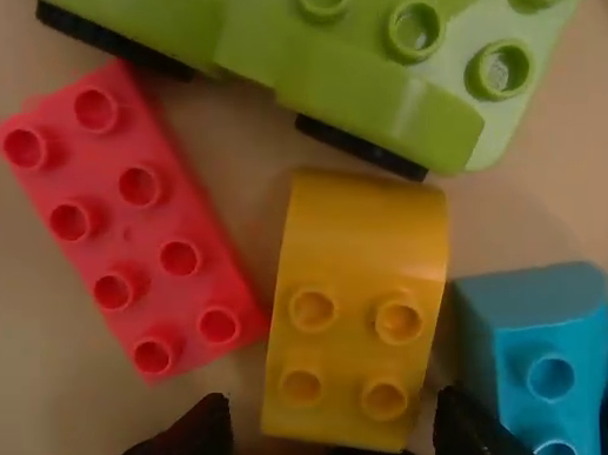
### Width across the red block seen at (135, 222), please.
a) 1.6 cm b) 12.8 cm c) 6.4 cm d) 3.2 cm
d)

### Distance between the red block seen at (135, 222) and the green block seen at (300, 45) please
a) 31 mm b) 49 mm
b)

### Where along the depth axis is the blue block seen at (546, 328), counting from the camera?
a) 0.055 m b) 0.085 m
b)

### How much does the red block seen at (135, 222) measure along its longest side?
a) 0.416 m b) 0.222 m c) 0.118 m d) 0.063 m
d)

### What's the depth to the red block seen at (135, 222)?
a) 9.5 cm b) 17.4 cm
a)

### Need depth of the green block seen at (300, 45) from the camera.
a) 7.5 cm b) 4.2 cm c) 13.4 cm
a)

